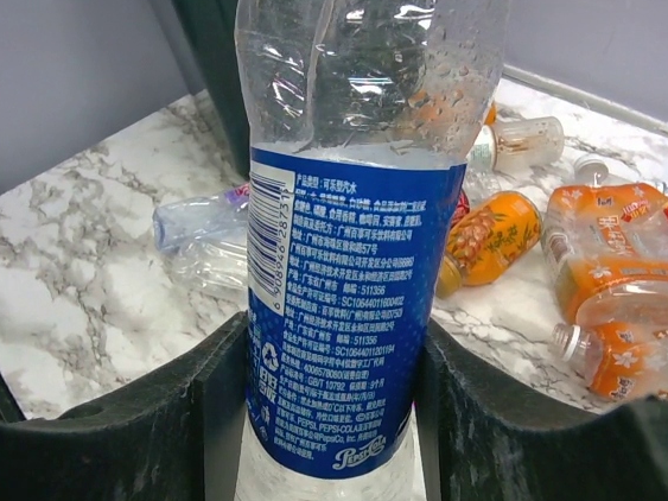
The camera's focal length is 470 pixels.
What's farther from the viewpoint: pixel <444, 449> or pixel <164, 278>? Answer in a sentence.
That's pixel <164, 278>.
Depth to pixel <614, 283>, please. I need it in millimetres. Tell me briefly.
Maybe 348 mm.
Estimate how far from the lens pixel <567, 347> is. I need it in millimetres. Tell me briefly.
Depth: 348 mm.
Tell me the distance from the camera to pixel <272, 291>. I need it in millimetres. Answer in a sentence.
It's about 102 mm away.
